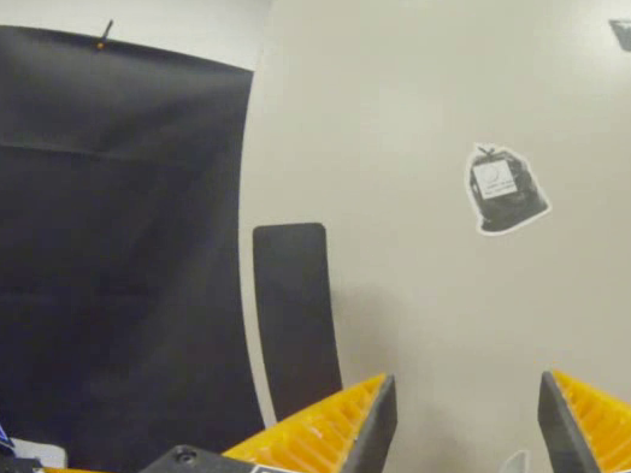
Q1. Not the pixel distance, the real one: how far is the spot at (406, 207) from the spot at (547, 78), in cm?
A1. 13.3 cm

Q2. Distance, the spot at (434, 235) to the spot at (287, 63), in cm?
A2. 17.1 cm

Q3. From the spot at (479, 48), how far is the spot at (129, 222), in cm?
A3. 42.3 cm

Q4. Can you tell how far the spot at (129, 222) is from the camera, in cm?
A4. 43.9 cm

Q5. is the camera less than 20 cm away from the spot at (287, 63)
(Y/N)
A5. N

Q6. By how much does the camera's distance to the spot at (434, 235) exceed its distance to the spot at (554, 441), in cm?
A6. 10.3 cm

